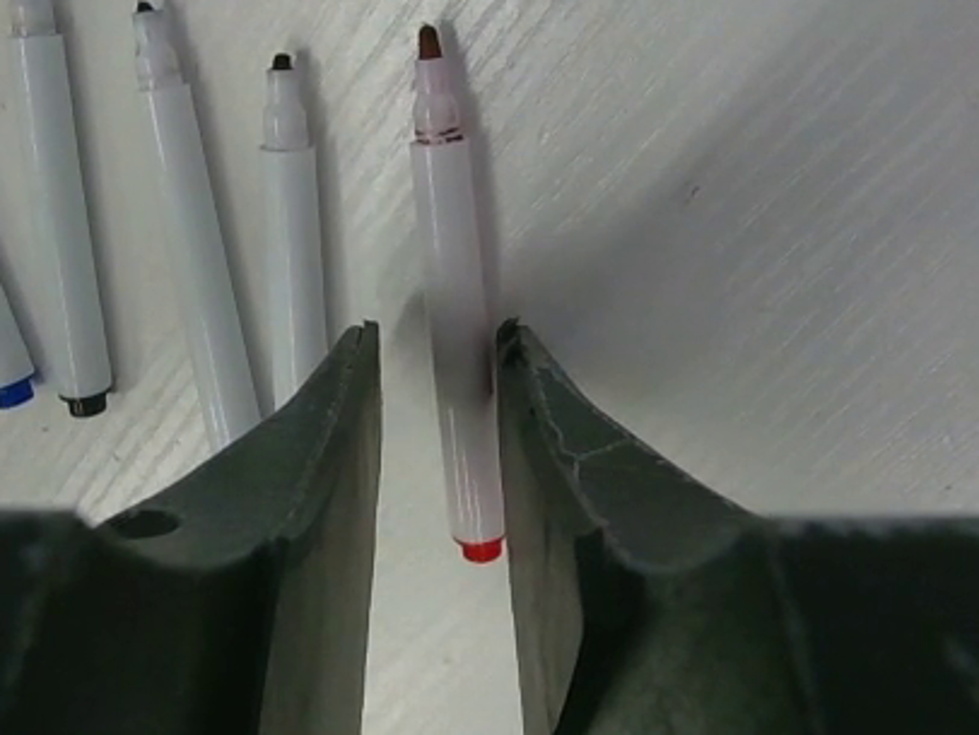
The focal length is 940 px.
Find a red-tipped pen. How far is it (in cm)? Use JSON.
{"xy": [449, 232], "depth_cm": 14.7}
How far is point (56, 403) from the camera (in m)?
0.187
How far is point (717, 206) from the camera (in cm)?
13.5
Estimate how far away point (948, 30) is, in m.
0.119
